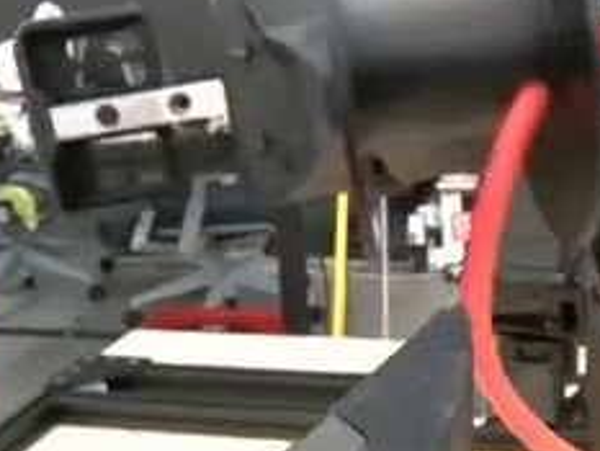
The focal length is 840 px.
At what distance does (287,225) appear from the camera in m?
2.342

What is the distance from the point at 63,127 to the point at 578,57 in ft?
0.511

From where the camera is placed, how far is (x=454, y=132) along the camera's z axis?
0.455 ft

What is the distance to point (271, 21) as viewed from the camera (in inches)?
8.19

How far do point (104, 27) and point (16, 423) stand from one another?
1.620 feet

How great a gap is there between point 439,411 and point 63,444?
62.7cm

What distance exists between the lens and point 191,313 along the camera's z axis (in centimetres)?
295.5

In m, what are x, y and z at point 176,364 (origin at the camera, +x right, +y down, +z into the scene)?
(-0.101, 0.117, 0.736)

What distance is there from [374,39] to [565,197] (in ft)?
0.135

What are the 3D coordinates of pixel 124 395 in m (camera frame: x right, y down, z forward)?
(-0.133, 0.133, 0.687)

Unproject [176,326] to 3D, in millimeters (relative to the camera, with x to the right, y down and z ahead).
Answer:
(-394, 332, 2882)

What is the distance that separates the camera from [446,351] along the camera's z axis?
89 millimetres

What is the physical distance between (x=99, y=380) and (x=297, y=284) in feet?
5.484

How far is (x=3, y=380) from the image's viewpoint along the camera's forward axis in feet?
9.518

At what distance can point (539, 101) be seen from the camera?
0.133 meters

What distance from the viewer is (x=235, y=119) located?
225 mm

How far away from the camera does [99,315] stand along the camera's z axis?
11.269ft
